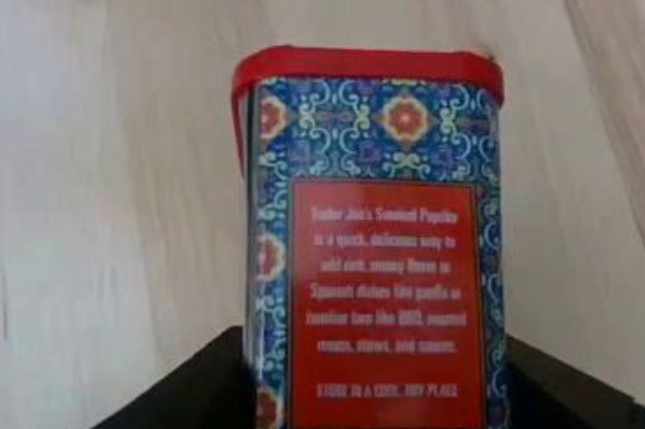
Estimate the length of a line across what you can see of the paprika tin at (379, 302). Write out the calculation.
Actual span ≈ 3.8 cm
Endpoints: (248, 306), (501, 300)
Span in pixels = √((501 - 248)² + (306 - 300)²) = 253 px
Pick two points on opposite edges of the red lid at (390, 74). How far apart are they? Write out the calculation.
Actual span ≈ 4.4 cm
Endpoints: (234, 72), (501, 76)
Span in pixels = √((501 - 234)² + (76 - 72)²) = 267 px
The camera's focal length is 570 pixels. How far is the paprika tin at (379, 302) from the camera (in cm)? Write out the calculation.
Distance from the camera = focal length · actual span / span in pixels = 570 · 3.8 / 253 = 8.6 cm
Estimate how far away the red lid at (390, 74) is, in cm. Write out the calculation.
Distance from the camera = focal length · actual span / span in pixels = 570 · 4.4 / 267 = 9.4 cm
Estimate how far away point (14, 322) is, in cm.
14.5
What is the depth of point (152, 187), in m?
0.155
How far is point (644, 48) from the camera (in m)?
0.180
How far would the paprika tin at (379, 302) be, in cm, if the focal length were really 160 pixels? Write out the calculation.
Distance from the camera = focal length · actual span / span in pixels = 160 · 3.8 / 253 = 2.4 cm
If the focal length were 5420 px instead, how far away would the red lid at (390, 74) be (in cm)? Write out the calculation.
Distance from the camera = focal length · actual span / span in pixels = 5420 · 4.4 / 267 = 89.3 cm
